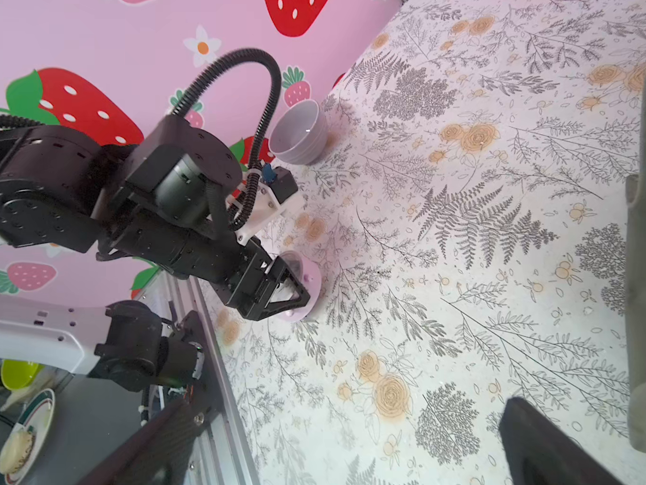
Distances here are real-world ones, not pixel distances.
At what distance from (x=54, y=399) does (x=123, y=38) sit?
70.6 cm

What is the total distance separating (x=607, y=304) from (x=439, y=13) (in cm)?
54.8

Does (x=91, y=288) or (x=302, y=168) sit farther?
(x=91, y=288)

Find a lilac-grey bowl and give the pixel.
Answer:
(298, 134)

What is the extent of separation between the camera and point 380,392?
338 millimetres

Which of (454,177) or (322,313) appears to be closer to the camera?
(454,177)

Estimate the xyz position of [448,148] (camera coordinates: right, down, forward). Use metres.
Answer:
(0.173, -0.120, 0.424)

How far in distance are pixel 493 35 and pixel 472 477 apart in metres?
0.536

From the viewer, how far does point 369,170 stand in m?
0.500

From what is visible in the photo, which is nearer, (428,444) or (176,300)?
(428,444)

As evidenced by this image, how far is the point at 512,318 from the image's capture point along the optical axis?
290 mm

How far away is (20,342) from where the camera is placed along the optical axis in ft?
1.249

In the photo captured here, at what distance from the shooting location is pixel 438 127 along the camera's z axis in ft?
1.478

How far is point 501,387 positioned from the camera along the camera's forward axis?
273 millimetres

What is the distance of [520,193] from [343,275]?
0.234 metres

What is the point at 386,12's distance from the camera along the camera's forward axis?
28.07 inches

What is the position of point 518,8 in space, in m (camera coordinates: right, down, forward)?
(0.299, -0.331, 0.458)

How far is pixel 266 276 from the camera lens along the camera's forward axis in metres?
0.344
